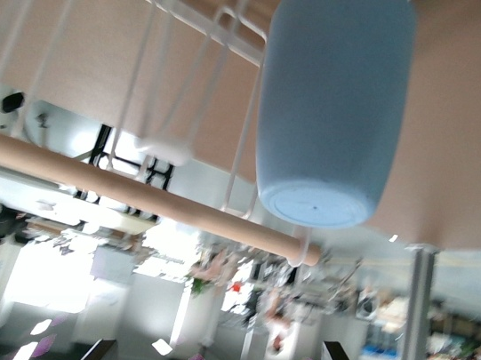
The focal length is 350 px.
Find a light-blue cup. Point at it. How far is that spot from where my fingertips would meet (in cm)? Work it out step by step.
Where the fingertips would meet: pixel (222, 347), depth ~ 16.4 cm
Light-blue cup: pixel (330, 116), depth ~ 16.0 cm
Forward = object depth - fingertip depth = 16.0 - 16.4 = -0.4 cm
Right of the fingertips ~ 5.0 cm
Down from the fingertips ~ -10.9 cm
Straight-line distance = sqrt(forward**2 + right**2 + down**2) = sqrt((-0.4)**2 + 5.0**2 + (-10.9)**2) = 12.0 cm
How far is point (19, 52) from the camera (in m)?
0.386
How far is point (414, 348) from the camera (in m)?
0.802
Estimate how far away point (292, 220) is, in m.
0.191
